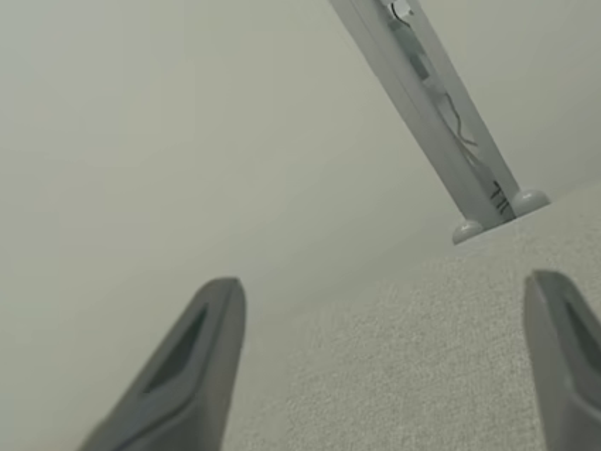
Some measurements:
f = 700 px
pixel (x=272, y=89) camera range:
68 centimetres
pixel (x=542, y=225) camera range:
42 centimetres
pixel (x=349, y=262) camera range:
77 centimetres
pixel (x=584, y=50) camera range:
60 centimetres
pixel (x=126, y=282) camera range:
82 centimetres
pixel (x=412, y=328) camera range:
41 centimetres
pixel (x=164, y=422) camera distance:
9 centimetres
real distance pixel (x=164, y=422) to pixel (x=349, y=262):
68 centimetres
